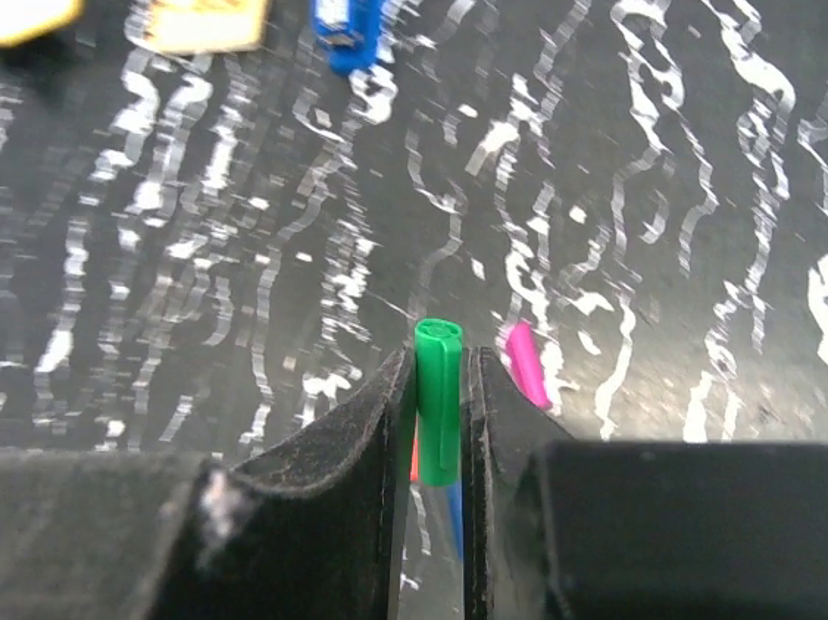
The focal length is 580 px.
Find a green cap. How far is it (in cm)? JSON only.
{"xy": [439, 338], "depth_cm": 14.1}
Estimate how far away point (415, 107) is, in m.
0.340
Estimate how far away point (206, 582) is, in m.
0.033
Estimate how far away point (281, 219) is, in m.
0.340
